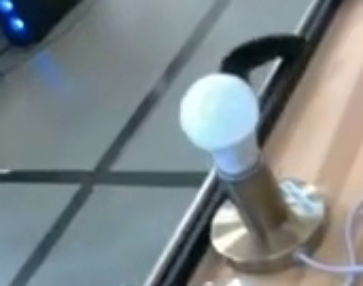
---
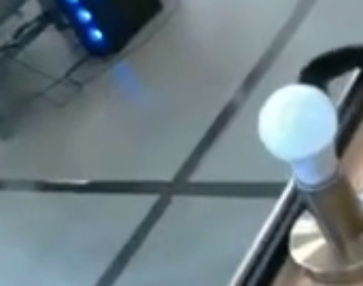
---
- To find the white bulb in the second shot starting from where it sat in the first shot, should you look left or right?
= right
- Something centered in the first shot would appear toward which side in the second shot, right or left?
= right
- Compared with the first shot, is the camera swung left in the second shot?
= yes
